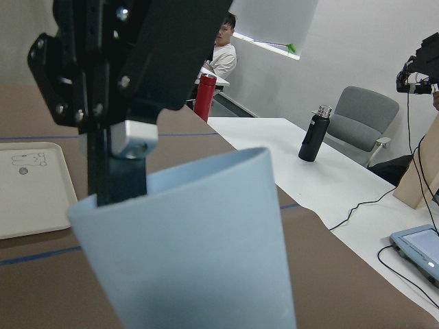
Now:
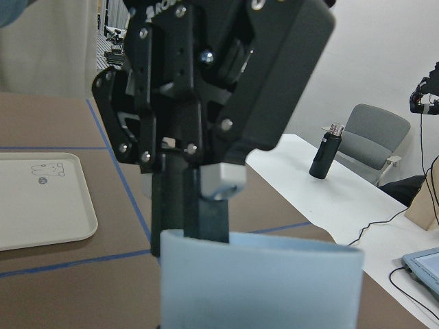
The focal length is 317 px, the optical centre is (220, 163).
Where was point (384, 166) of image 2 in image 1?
[374, 147]
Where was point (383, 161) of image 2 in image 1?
[373, 143]
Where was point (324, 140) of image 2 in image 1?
[312, 122]
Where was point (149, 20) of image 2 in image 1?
out of view
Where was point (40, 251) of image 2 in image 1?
[21, 241]
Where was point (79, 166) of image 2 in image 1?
[61, 155]
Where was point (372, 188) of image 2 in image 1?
[361, 169]
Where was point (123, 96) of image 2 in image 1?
moved
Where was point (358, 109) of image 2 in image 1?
[347, 91]
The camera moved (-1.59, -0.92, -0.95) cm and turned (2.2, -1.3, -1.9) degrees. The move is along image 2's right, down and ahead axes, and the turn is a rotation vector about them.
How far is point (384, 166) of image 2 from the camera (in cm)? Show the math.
Match in image 1: (374, 147)
Lens distortion: small
Corrected for the turn = (374, 147) rotated by (-2.2, 1.3, 1.9) degrees = (383, 164)
Shift in y = 164 - 166 = -2 px, too small to triangulate
Depth by eye: about 235.9 cm
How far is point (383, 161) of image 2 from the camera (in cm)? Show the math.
Match in image 1: (373, 143)
Lens distortion: small
Corrected for the turn = (373, 143) rotated by (-2.2, 1.3, 1.9) degrees = (382, 160)
Shift in x = 382 - 383 = -1 px, too small to triangulate
Depth by eye: about 234.1 cm
